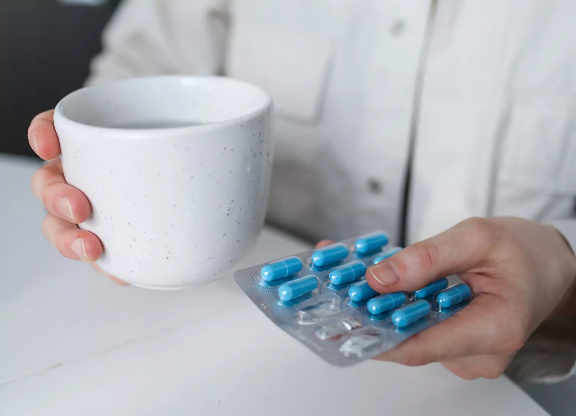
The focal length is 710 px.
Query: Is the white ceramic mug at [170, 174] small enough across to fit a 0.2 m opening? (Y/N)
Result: Y.
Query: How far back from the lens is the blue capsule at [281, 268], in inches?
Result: The range from the camera to the blue capsule at [281, 268] is 11.6 in.
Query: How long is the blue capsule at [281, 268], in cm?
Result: The length of the blue capsule at [281, 268] is about 1.8 cm.
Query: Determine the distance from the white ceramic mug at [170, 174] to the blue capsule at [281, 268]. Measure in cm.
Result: The actual distance between the white ceramic mug at [170, 174] and the blue capsule at [281, 268] is close to 6.1 cm.
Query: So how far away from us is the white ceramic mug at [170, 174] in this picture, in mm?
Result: Relative to the camera, the white ceramic mug at [170, 174] sits at a depth of 272 mm.
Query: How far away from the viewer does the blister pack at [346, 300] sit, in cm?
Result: The blister pack at [346, 300] appears at a camera distance of 29.0 cm.
